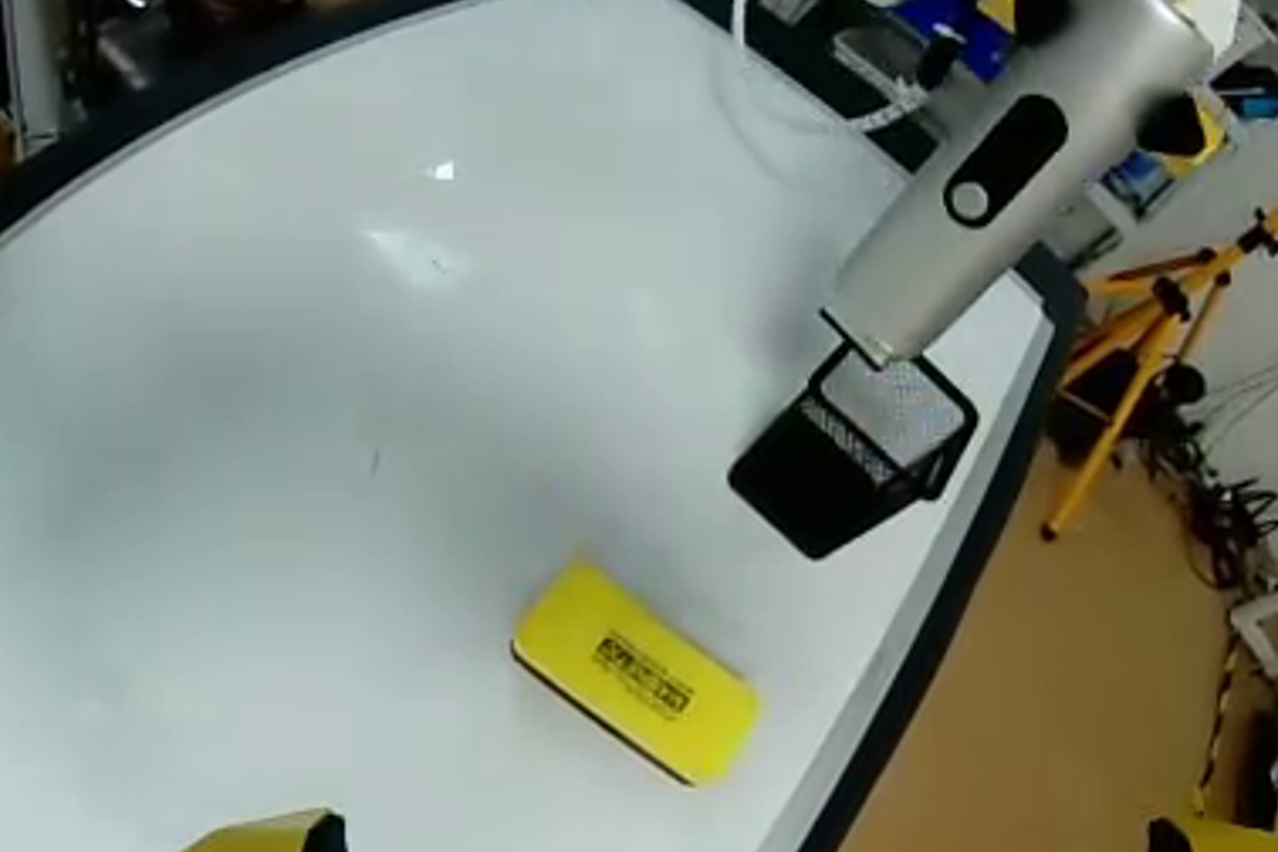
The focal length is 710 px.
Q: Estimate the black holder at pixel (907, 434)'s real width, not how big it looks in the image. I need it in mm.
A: roughly 71 mm
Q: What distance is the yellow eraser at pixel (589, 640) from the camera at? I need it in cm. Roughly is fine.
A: That's 29 cm.
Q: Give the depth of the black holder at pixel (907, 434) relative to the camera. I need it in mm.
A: Roughly 365 mm.
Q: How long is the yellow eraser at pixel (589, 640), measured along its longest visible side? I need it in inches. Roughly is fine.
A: It's about 4 in long.
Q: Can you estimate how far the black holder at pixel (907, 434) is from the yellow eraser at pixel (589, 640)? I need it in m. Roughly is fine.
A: Around 0.19 m, point to point.
